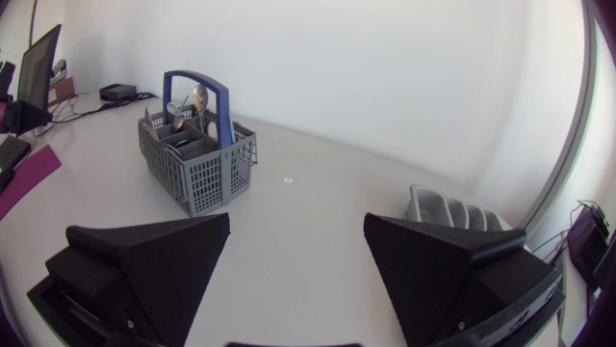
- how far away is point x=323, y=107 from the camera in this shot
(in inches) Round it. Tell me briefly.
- The camera is separated from point x=323, y=107 by 26 in.
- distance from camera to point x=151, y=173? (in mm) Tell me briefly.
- Relative to the camera, point x=151, y=173 sits at a depth of 401 mm.
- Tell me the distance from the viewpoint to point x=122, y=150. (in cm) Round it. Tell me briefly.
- The camera is separated from point x=122, y=150 by 45 cm.
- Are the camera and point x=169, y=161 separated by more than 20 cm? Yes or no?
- yes
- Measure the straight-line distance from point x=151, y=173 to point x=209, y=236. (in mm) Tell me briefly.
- The 3D distance between point x=151, y=173 and point x=209, y=236 comes to 440 mm.
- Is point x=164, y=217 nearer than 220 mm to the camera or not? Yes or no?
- no
